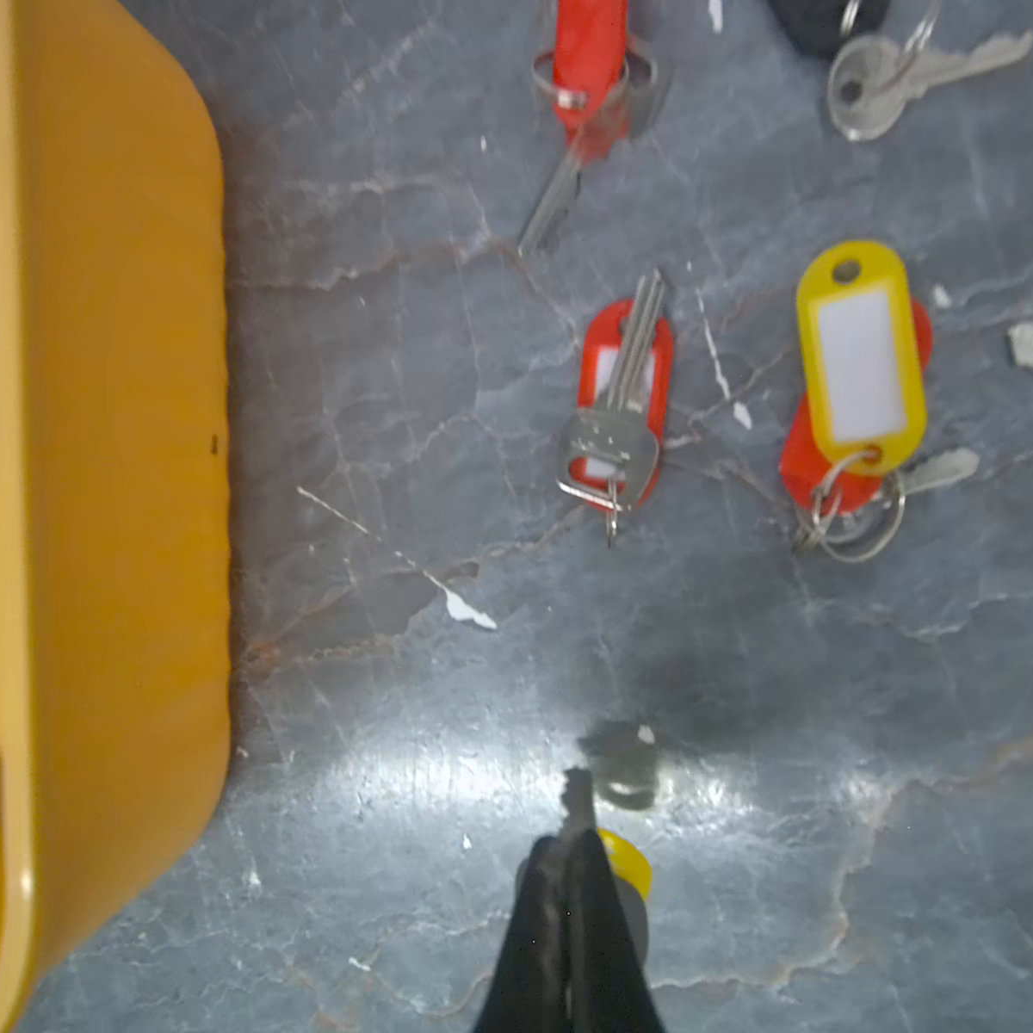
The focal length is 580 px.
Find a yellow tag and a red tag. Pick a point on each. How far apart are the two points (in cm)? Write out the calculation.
Yellow tag: at (862, 368), depth: about 12.6 cm
Red tag: at (804, 464), depth: about 13.3 cm
Offset in the image plane: about 2.1 cm
Depth offset = 13.3 - 12.6 = 0.7 cm
Total distance = sqrt(offset in the image plane^2 + depth offset^2) = sqrt(2.1^2 + 0.7^2) = 2.2 cm
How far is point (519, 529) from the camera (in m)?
0.152
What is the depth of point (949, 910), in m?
0.134
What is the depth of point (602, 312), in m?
0.144
